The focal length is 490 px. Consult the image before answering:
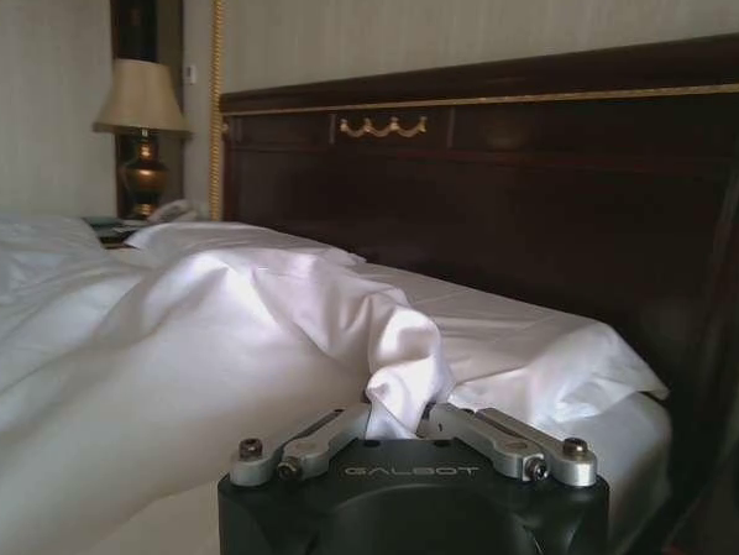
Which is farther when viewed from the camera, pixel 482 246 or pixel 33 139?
pixel 33 139

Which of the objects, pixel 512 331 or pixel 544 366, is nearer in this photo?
pixel 544 366

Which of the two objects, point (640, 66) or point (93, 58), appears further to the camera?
point (93, 58)

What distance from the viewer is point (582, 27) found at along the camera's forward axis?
39.46 inches

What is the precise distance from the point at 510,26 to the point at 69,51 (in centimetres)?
303.3

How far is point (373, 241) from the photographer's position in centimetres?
146.2

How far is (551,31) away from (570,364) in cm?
74.1

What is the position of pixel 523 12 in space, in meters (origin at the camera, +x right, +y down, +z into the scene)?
(0.347, -0.597, 1.094)

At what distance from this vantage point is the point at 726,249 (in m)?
0.809

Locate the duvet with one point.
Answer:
(394, 381)

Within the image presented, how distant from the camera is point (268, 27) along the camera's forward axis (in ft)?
6.018

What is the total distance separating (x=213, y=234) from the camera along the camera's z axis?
160.1 cm

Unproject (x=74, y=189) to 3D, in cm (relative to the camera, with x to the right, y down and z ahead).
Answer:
(-195.3, -58.2, 320.4)

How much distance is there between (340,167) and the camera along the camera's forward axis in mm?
1536

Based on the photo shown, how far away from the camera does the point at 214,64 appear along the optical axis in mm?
2153

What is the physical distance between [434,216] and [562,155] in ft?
1.213

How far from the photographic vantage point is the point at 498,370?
2.256ft

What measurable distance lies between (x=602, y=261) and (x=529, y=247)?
0.539 feet
